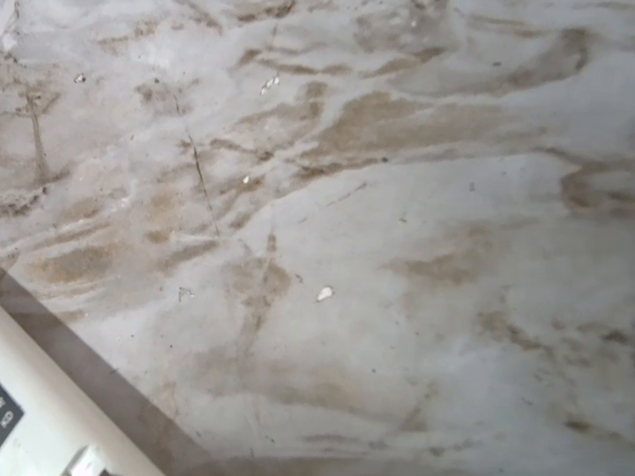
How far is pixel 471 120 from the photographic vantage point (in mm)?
130

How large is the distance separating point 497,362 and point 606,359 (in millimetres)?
20

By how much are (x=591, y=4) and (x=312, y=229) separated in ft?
0.272

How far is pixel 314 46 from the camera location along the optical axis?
0.449ft

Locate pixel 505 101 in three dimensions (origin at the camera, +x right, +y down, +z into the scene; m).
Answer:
(0.043, -0.031, 0.131)

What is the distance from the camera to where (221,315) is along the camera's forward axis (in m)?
0.116

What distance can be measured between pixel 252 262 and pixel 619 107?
8.9cm

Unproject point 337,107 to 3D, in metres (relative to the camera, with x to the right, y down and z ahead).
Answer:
(0.003, -0.033, 0.131)

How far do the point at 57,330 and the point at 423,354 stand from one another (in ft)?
0.319

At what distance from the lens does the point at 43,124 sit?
13.3 cm

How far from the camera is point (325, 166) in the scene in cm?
12.7

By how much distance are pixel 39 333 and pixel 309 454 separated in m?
0.082

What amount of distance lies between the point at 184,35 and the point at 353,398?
11.2 cm

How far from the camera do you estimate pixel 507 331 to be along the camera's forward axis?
0.115 metres

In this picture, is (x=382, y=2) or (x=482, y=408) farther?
(x=382, y=2)

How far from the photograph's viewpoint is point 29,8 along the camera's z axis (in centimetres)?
14.5

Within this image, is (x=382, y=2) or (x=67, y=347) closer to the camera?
(x=67, y=347)

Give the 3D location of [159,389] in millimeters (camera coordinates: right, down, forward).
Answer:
(-41, 38, 110)

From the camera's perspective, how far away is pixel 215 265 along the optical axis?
4.70 inches

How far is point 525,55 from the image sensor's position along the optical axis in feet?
0.439
